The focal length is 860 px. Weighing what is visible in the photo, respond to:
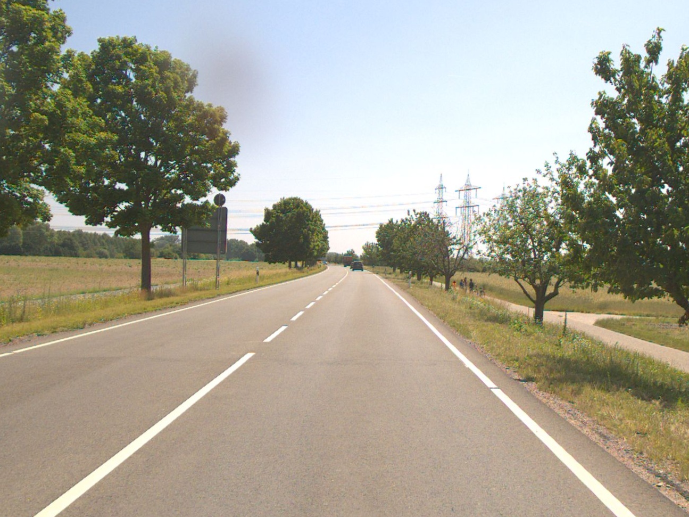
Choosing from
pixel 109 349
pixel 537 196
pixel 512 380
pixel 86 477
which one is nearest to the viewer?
pixel 86 477

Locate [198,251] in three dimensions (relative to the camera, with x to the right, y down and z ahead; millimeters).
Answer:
(-7348, -319, 43545)

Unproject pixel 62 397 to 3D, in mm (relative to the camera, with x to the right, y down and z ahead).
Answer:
(-3062, 1444, 9491)

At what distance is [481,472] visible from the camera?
20.7ft

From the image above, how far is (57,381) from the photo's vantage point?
10.9m

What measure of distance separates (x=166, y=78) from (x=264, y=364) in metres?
24.5

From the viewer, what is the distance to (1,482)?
6.03 m

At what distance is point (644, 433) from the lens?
8025 mm

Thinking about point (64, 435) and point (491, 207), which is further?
point (491, 207)

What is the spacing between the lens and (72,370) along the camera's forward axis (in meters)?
11.8

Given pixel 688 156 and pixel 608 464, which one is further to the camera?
pixel 688 156

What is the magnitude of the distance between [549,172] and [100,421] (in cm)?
2198

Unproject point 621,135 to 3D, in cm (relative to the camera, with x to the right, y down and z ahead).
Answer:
(448, -190, 1372)

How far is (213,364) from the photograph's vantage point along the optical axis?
12.7 metres

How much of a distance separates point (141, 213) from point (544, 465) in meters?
30.1

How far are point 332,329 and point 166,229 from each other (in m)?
19.1

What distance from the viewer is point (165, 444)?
23.8 ft

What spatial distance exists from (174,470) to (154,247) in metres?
31.9

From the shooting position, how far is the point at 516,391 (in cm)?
1025

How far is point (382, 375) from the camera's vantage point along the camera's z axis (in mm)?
11642

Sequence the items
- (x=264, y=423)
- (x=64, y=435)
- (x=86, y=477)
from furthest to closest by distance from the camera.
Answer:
(x=264, y=423) → (x=64, y=435) → (x=86, y=477)

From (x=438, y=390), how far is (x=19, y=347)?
7917 millimetres

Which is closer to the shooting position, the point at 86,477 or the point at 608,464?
the point at 86,477
